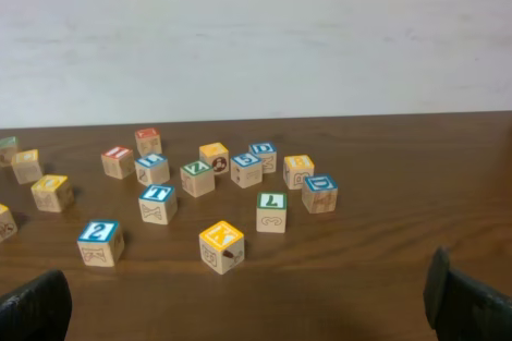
So, are my fingers currently right of the block at (220,239)?

Yes

On the image's horizontal axis, does the block at (220,239) fall left or right of the plain yellow-faced cube at (297,168)?

Left

With respect to the picture, does the plain yellow-faced cube at (297,168) head down or up to reach the block at (220,239)?

Down

